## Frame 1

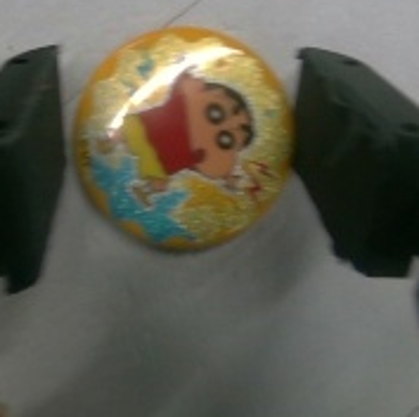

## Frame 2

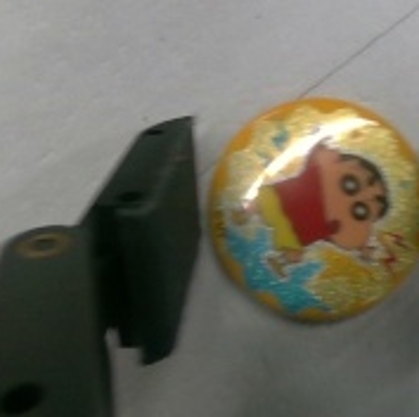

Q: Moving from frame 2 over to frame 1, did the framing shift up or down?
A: Down.
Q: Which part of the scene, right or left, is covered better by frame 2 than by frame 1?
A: Left.
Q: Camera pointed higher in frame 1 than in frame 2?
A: No.
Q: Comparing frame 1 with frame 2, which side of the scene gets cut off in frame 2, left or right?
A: Right.
